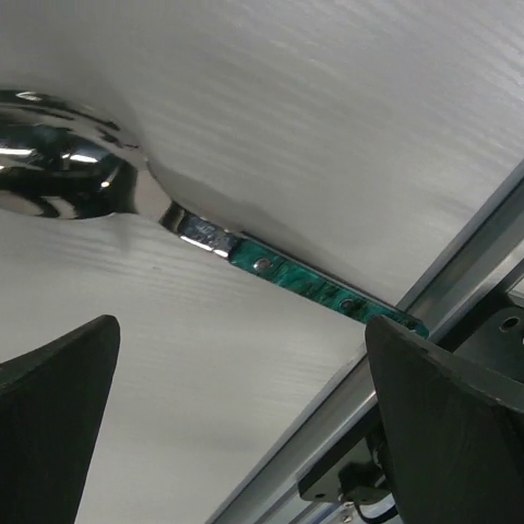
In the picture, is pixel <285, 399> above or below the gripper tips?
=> Pixel <285, 399> appears below the gripper tips in the picture.
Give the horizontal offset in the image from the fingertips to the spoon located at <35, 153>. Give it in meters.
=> Estimate: 0.058 m left.
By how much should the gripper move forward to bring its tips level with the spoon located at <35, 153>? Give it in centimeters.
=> Close to 2.1 cm.
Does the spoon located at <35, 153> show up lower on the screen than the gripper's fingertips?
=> No.
